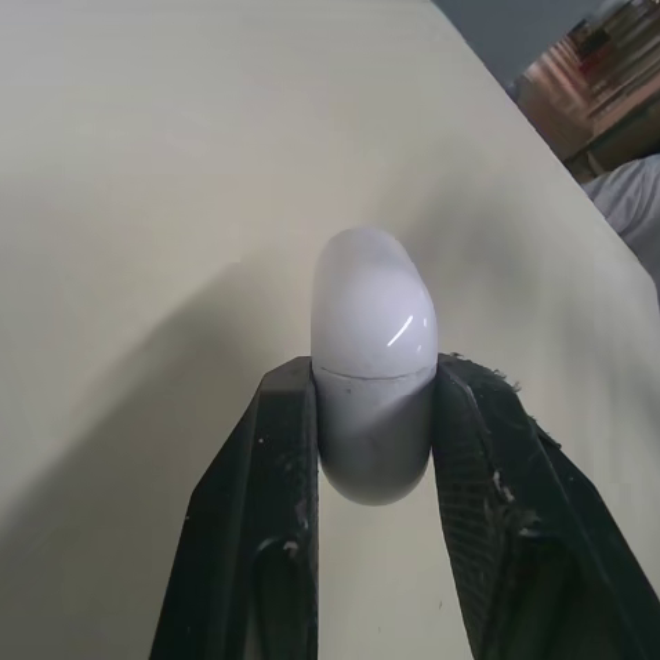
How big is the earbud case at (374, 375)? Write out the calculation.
Actual size ≈ 4.7 cm
Edge pixels: (374, 228), (374, 504)
Size in pixels = 504 - 228 = 276 px
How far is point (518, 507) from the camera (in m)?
0.061
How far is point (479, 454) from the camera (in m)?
0.067
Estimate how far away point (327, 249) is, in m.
0.096
